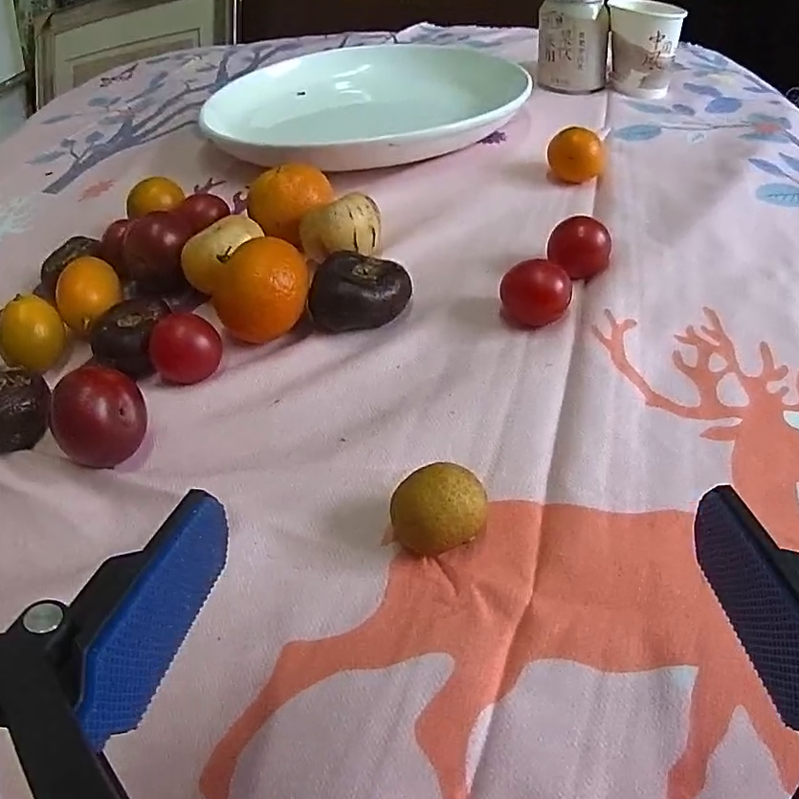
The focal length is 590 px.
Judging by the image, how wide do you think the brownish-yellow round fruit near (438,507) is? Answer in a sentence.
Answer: My estimate is 30 mm.
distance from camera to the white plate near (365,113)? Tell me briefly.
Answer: Roughly 458 mm from the viewpoint.
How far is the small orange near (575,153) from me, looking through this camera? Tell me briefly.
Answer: Around 347 mm.
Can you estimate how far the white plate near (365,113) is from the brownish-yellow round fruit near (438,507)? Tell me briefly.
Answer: Approximately 380 mm.
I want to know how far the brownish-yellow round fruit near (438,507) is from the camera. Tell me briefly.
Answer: Maybe 163 mm.
